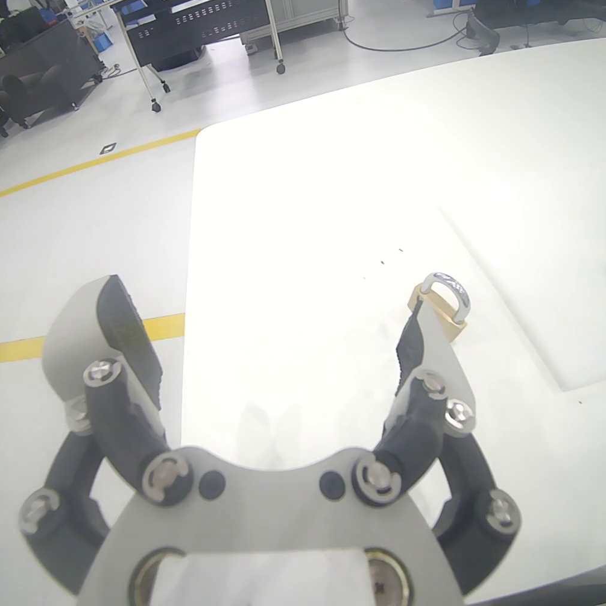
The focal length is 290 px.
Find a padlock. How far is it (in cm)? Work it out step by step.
Location: (453, 319)
Opposite edges: (419, 284), (466, 321)
Span in pixels = √((466 - 419)² + (321 - 284)²) = 60 px
Physical span ≈ 4.1 cm
Depth = focal length · physical span / span in pixels = 290 · 4.1 / 60 = 19.8 cm
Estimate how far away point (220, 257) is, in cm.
33.0
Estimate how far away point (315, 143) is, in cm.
40.1
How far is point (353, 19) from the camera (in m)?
2.722
